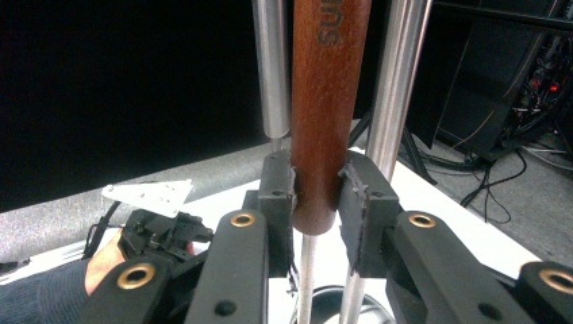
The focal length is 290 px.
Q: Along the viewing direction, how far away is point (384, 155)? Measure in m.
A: ~0.160 metres
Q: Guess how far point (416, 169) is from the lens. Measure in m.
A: ~1.444 metres
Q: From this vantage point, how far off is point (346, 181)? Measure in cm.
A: ~9.1 centimetres
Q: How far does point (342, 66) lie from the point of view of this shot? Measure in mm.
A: ~72 millimetres
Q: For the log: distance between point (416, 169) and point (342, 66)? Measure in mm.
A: ~1511 millimetres
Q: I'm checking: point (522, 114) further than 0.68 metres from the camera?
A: yes
